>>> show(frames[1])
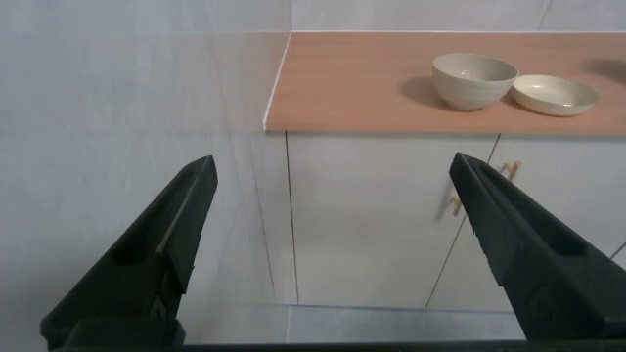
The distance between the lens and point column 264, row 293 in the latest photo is 24 inches.
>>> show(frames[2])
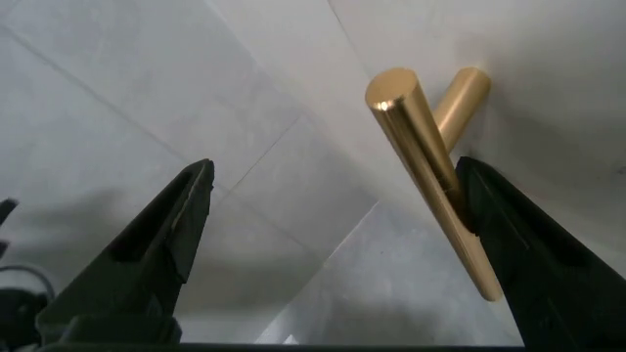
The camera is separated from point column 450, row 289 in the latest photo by 27 inches.
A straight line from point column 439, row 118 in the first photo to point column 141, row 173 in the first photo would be 20 inches long.
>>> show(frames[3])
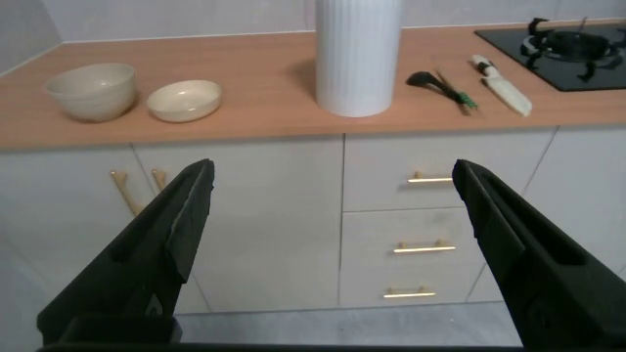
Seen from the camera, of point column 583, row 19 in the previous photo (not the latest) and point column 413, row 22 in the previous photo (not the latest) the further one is point column 413, row 22 in the previous photo (not the latest).
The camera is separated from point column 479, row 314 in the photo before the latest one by 25 inches.
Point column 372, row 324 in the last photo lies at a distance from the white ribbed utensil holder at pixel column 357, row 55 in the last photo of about 33 inches.
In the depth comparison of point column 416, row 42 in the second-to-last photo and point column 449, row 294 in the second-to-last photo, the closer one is point column 416, row 42 in the second-to-last photo.
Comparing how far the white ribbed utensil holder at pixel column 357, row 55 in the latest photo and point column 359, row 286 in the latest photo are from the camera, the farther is point column 359, row 286 in the latest photo.
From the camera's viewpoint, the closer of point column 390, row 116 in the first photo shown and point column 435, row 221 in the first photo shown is point column 390, row 116 in the first photo shown.
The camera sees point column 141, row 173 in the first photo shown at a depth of 7 inches.
